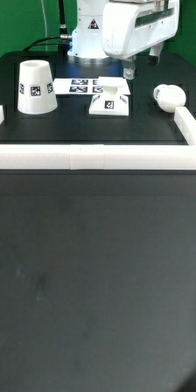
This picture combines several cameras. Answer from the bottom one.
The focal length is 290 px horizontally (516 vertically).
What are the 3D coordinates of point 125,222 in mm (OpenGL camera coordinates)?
(18, 26, -190)

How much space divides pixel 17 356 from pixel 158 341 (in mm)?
98

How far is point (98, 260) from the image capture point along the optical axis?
0.19m

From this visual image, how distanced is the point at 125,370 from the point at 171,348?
33mm

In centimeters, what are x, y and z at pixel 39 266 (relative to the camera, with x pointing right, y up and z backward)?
(-3.9, 1.0, -19.2)

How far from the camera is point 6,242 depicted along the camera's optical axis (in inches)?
7.43

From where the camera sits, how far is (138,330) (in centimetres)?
20.0

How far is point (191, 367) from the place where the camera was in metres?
0.21

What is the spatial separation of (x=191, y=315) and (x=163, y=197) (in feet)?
0.17

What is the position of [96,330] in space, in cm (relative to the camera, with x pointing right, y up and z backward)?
(-0.1, -1.4, -19.9)

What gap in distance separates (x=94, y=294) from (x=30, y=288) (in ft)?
0.14

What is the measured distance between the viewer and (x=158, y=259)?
194mm

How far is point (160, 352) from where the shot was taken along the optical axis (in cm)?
20.3

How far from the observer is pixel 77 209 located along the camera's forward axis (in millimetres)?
188

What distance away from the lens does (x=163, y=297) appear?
19.8 centimetres

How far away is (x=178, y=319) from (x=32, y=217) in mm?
106

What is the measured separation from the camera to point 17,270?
19.1 centimetres
